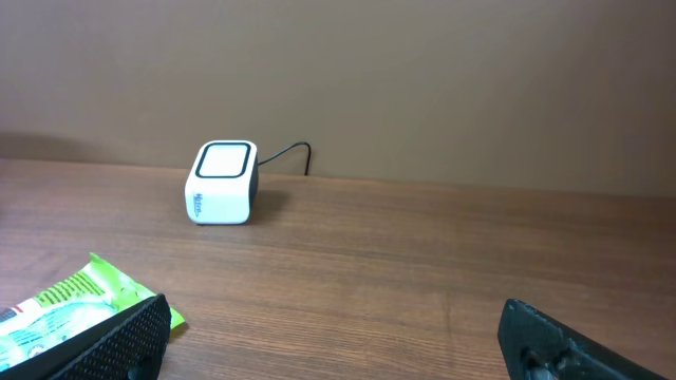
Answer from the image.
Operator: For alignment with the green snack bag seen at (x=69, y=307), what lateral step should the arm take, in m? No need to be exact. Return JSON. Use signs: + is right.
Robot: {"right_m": -0.22}
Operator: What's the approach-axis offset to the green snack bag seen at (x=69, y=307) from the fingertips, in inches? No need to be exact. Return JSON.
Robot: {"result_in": 6}
